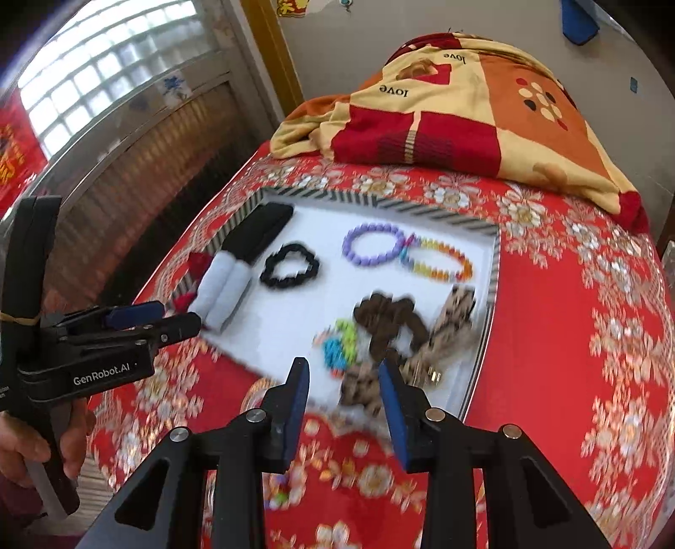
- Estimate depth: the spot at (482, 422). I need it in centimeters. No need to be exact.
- approx. 17 centimeters
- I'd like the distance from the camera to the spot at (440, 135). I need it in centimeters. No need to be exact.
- approx. 32 centimeters
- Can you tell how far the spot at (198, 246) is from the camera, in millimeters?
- approx. 372 millimeters
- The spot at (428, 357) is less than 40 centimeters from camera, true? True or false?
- true
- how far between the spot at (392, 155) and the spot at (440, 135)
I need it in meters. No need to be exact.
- approx. 0.08 meters
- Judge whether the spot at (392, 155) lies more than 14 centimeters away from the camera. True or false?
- true
